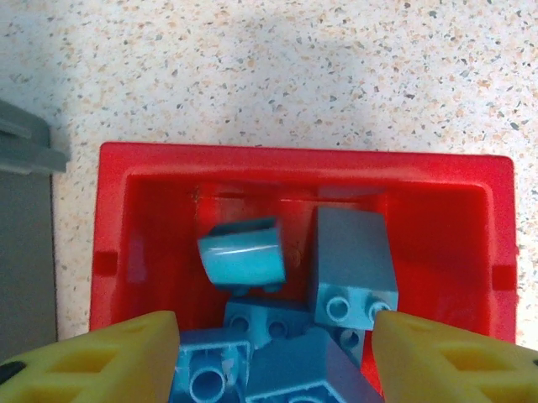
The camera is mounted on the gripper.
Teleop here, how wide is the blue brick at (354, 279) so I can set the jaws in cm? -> 3 centimetres
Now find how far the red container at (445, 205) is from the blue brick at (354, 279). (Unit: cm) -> 4 centimetres
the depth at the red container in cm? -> 11 centimetres
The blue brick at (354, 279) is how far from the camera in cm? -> 13 centimetres
